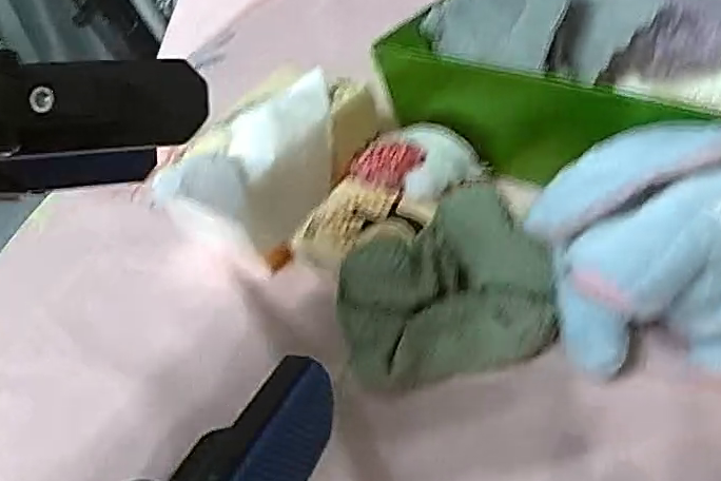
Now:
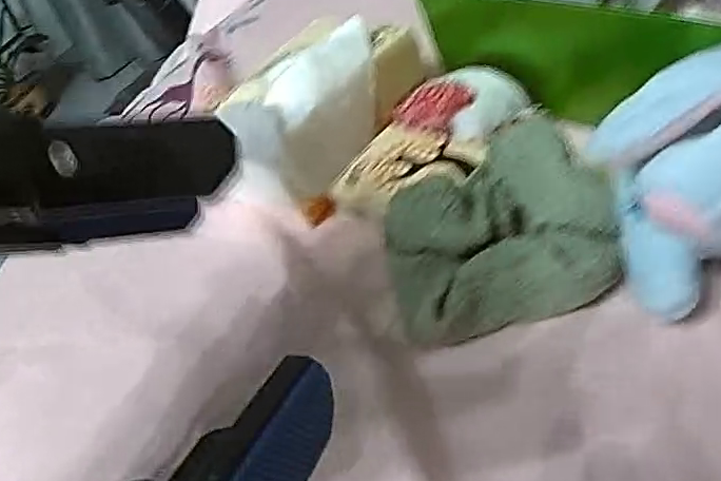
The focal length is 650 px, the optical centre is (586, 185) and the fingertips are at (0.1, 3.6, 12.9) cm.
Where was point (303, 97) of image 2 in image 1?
[263, 150]
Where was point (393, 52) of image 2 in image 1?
[351, 107]
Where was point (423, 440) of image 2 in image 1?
[374, 478]
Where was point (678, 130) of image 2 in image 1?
[607, 207]
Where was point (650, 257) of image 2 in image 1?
[581, 320]
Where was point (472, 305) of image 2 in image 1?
[419, 358]
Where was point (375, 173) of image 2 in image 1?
[331, 226]
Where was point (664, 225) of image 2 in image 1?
[591, 295]
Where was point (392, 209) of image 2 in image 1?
[347, 263]
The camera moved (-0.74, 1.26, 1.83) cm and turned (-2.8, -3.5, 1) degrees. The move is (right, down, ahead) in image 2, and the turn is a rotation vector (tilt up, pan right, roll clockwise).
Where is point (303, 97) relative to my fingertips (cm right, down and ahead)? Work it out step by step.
In image 1: (263, 150)
Lens distortion: too large to triangulate
Depth ≈ 29.4 cm
Right of the camera ≈ -13.9 cm
Down from the camera ≈ -4.3 cm
From the fingertips = (right, down, depth) - fingertips = (-13.9, -4.3, 29.4) - (0.1, 3.6, 12.9) = (-14.0, -7.9, 16.5) cm
Between the fingers? no
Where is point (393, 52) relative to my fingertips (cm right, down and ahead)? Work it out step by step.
In image 1: (351, 107)
Lens distortion: too large to triangulate
Depth ≈ 33.3 cm
Right of the camera ≈ -10.4 cm
Down from the camera ≈ -7.2 cm
From the fingertips = (right, down, depth) - fingertips = (-10.4, -7.2, 33.3) - (0.1, 3.6, 12.9) = (-10.5, -10.8, 20.4) cm
Between the fingers? no
